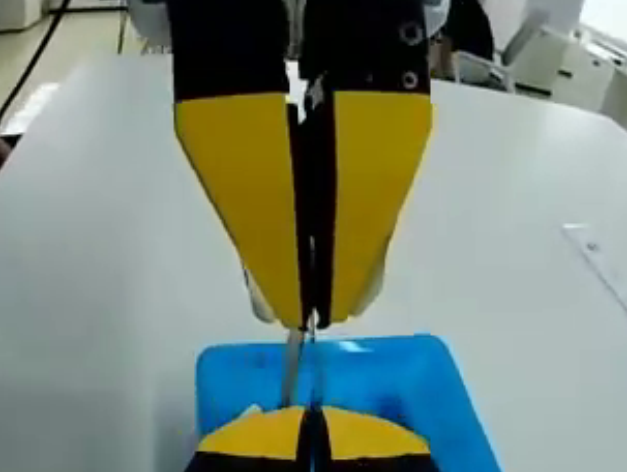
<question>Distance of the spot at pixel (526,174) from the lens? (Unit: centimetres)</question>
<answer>Approximately 51.6 centimetres.</answer>
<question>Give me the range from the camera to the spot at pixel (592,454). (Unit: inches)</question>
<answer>8.6 inches.</answer>
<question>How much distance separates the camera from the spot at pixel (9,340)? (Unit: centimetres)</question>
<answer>Somewhere near 21.6 centimetres.</answer>
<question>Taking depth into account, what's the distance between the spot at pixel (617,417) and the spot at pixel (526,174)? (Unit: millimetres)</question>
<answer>Approximately 351 millimetres.</answer>
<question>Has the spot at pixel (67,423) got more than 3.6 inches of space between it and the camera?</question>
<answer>yes</answer>
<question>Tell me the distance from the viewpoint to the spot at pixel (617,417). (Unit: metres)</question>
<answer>Somewhere near 0.241 metres.</answer>
